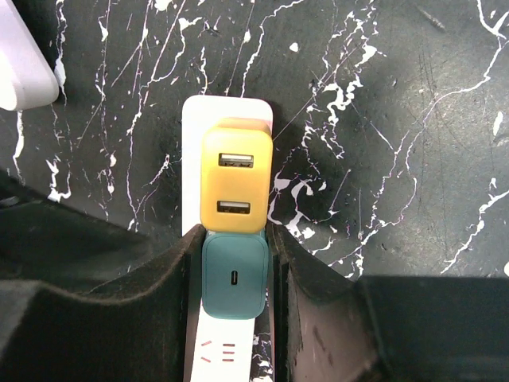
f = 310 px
Query: How much is the distance from the yellow plug at (237,145) to the teal socket at (234,258) (cm)? Digits only.
Result: 4.6
Query: What's the teal socket's width (cm)? Digits only.
Result: 2.7
Query: Quick one: depth of the yellow plug (cm)? Digits only.
Result: 11.6
